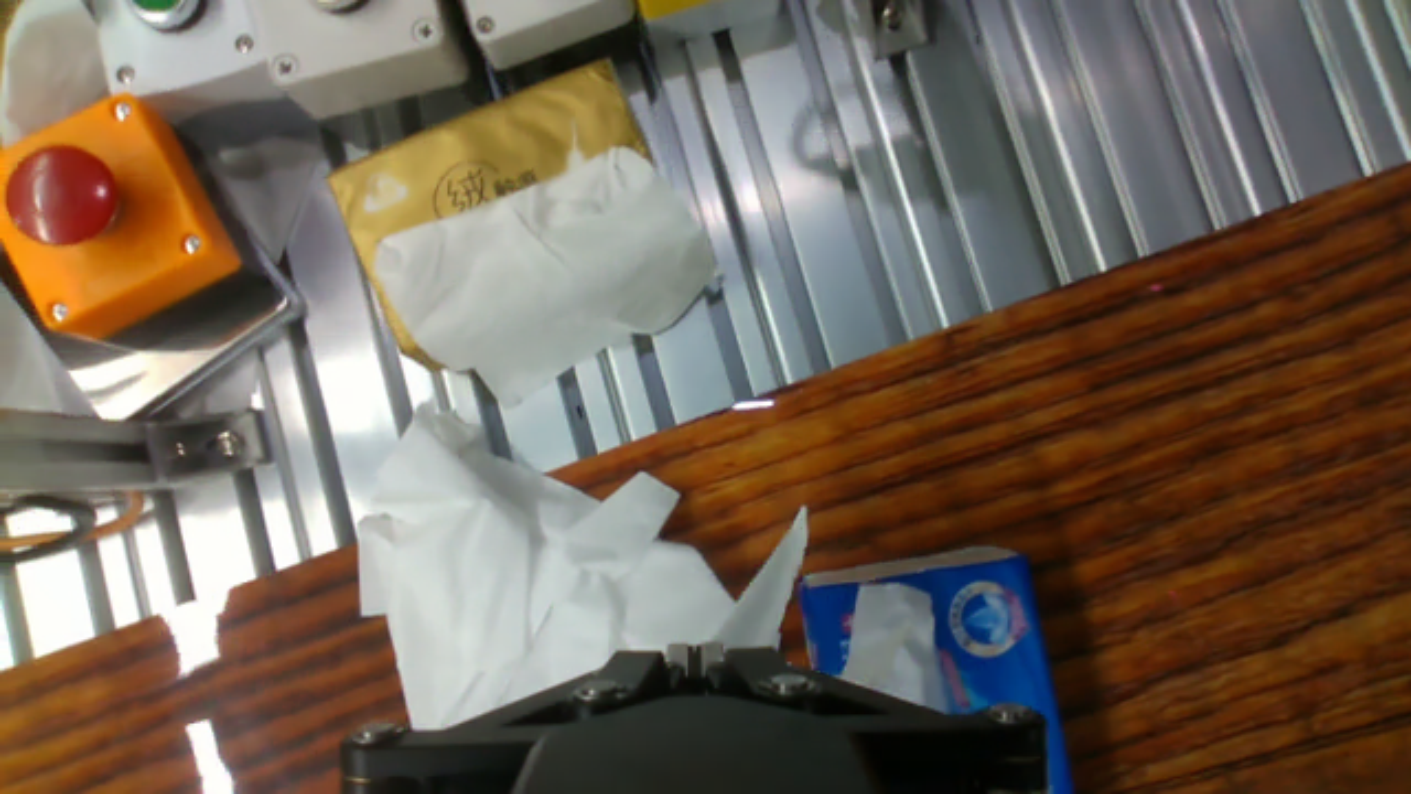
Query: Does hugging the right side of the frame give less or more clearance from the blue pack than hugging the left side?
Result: Less.
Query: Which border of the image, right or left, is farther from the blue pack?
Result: Left.
